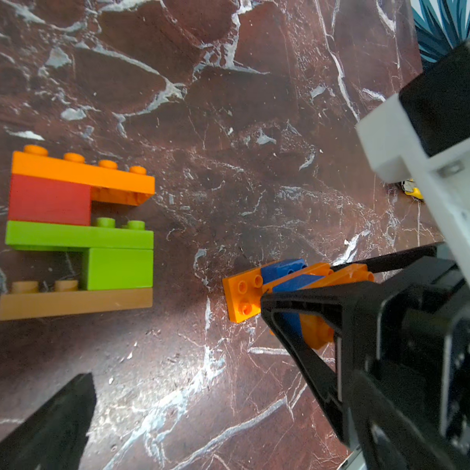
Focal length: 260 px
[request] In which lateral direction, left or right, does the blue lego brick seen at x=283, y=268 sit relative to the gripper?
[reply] right
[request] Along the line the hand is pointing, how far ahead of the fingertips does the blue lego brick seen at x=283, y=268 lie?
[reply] 4.2 inches
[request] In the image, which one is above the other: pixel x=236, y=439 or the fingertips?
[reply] the fingertips
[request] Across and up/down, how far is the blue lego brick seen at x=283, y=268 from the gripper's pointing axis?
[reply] right: 1.9 inches / down: 1.0 inches
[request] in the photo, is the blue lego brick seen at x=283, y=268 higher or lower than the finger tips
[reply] higher
